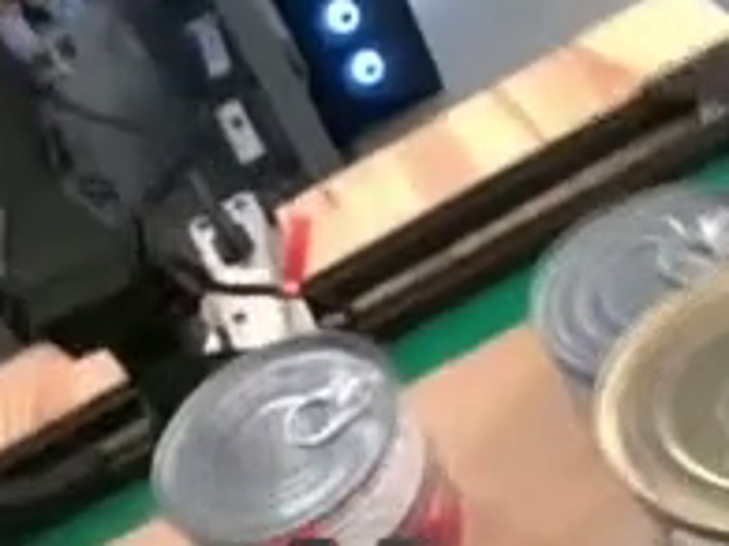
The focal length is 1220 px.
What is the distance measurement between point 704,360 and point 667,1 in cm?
59.0

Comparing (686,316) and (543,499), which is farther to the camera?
(543,499)

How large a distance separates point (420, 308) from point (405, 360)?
38mm

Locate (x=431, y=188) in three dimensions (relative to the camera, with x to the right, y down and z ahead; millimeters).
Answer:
(42, -53, 817)

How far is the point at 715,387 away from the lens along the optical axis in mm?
305

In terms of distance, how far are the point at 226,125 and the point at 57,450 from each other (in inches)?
62.84

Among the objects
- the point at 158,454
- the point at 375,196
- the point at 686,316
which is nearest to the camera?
the point at 686,316

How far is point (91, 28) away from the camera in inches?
113.99

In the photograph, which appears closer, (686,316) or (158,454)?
(686,316)

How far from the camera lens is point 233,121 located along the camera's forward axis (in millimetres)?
2288

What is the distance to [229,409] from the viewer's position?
1.341 ft

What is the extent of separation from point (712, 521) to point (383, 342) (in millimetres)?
459

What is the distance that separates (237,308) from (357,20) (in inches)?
67.90

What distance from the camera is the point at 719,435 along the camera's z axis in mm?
296

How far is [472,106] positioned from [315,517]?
21.91 inches

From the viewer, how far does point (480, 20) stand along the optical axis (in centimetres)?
265.7

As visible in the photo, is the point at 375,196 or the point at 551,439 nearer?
the point at 551,439

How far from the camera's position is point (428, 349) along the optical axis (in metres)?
0.715

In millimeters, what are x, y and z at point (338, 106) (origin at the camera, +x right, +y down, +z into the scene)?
(-56, -313, 2377)

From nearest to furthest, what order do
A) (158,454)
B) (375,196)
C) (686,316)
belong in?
1. (686,316)
2. (158,454)
3. (375,196)

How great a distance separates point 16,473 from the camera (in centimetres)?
75.6

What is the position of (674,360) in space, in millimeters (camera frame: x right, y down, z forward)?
(78, 23, 314)

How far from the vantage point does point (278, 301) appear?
0.723 m
